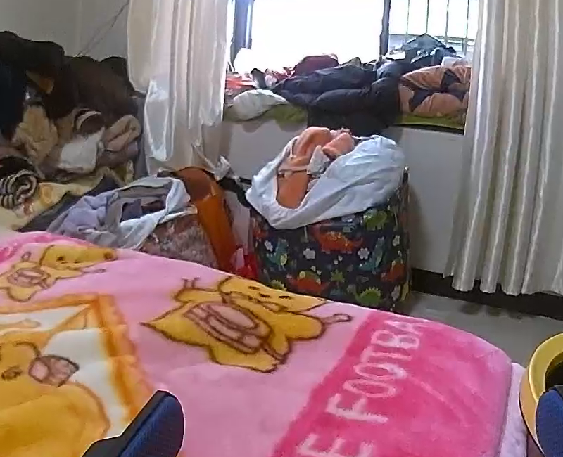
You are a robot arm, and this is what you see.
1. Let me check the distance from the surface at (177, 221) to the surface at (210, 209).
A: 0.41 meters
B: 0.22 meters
B: 0.22 meters
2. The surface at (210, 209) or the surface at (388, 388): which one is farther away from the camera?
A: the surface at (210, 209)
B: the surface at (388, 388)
A: the surface at (210, 209)
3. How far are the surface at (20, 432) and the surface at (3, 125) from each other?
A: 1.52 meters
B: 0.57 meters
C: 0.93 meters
A: 1.52 meters
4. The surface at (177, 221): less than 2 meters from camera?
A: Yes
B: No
A: Yes
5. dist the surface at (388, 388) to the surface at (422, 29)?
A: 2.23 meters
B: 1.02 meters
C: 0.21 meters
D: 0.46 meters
A: 2.23 meters
